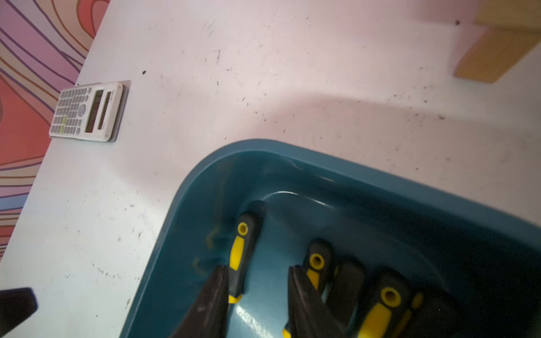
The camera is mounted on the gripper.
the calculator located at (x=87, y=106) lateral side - Left
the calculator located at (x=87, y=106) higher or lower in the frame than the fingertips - Higher
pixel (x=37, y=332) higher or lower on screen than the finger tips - Lower
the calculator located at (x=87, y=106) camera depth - 285mm
